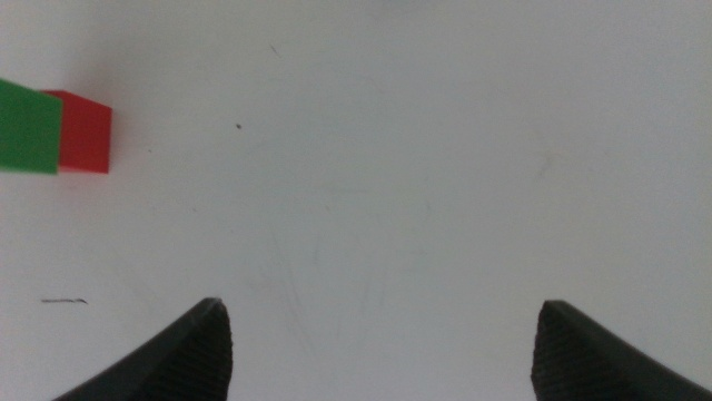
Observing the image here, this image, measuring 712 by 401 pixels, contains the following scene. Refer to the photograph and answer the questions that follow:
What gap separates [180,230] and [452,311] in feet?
0.65

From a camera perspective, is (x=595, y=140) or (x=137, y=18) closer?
(x=595, y=140)

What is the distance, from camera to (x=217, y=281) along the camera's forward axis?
1.172 ft

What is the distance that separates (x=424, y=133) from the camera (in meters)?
0.34

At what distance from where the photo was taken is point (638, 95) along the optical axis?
31.5cm

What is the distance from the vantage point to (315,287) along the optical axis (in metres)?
0.34

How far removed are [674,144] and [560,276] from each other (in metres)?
0.11

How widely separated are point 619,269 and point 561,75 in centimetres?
12.7

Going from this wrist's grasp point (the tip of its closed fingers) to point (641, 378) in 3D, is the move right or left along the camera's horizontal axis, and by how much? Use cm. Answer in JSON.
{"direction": "right", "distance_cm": 4.0}

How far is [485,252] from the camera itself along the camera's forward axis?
0.33 metres

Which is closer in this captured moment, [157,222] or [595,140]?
[595,140]

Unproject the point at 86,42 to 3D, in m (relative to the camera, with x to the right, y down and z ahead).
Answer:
(-0.205, -0.125, 0.394)

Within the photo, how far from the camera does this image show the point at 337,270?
34.2 centimetres

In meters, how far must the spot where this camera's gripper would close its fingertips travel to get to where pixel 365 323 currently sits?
0.22

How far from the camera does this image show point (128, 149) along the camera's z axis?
0.38 meters

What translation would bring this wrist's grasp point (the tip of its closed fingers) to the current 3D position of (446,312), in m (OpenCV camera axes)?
(0.056, 0.039, 0.207)

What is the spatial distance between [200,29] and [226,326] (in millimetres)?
315

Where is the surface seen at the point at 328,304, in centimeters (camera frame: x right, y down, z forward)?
(-1.3, 6.9, 34.1)

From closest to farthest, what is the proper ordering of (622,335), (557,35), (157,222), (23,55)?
(622,335) → (557,35) → (157,222) → (23,55)

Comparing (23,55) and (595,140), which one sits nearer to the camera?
(595,140)

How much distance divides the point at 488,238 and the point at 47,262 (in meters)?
0.33

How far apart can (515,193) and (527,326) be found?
0.08 meters

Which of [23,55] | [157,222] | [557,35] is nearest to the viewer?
[557,35]

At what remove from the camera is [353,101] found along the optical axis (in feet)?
1.15

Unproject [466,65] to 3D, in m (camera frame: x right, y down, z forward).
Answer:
(0.079, -0.092, 0.337)

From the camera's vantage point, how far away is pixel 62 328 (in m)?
0.38

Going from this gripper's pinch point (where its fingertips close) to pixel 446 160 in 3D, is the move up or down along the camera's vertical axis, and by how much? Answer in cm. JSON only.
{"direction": "up", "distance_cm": 6.0}
